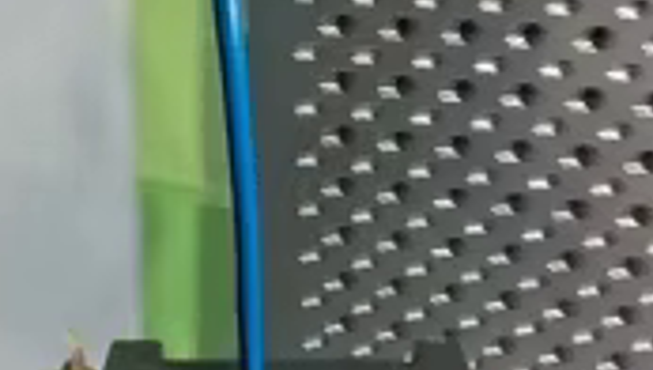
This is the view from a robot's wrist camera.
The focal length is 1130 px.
Of the surface at (451,35) and the surface at (277,266), the one with the larger depth is the surface at (277,266).
The distance from the surface at (277,266) to the surface at (466,292) is 71mm.
As far as I can tell, the surface at (92,111) is 417mm from the camera.
The estimated depth of the surface at (466,292) from the camera is 410mm.
The estimated depth of the surface at (571,311) from the camera is 405mm.
